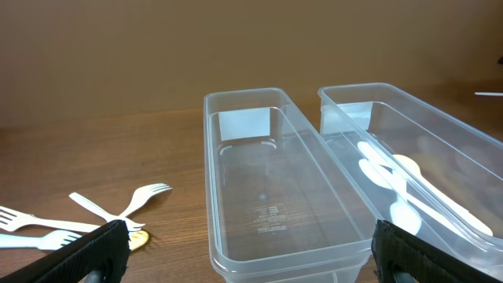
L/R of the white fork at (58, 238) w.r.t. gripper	left
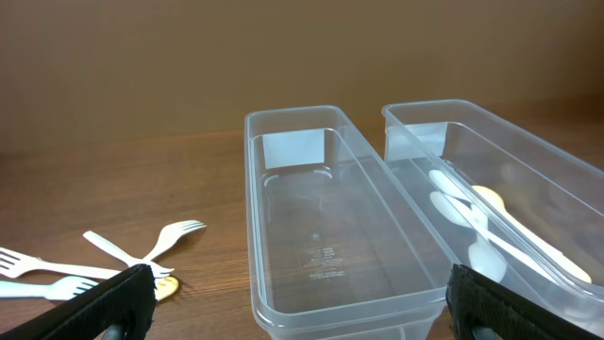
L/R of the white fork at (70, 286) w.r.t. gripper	left
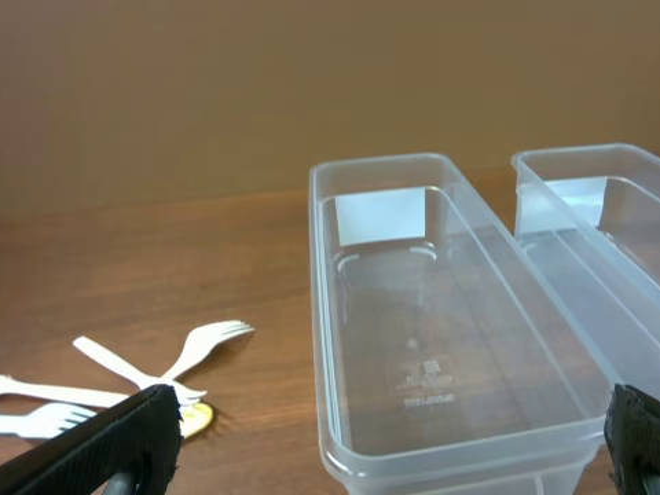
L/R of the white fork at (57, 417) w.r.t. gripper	left
